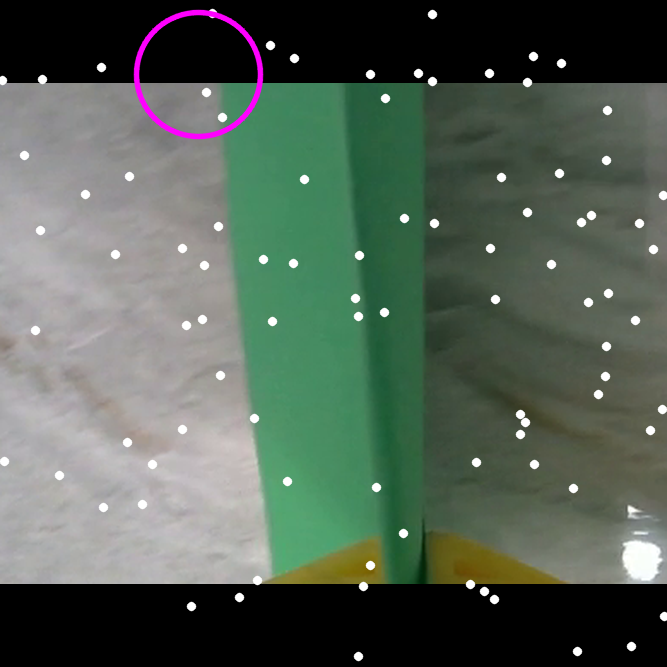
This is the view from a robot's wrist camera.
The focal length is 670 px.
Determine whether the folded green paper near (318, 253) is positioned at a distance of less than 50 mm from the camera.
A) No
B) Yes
A) No
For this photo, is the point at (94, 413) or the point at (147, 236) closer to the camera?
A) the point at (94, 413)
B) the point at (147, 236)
B) the point at (147, 236)
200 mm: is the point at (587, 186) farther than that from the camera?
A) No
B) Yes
A) No
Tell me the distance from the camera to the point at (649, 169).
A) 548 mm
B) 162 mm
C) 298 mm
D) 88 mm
D) 88 mm
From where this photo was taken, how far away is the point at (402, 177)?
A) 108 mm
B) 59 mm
A) 108 mm
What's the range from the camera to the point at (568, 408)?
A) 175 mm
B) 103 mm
B) 103 mm
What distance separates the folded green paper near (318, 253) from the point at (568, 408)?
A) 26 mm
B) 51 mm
B) 51 mm
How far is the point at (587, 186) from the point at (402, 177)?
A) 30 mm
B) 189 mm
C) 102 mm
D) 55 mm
A) 30 mm
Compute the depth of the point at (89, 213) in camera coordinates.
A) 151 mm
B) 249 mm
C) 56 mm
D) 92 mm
A) 151 mm
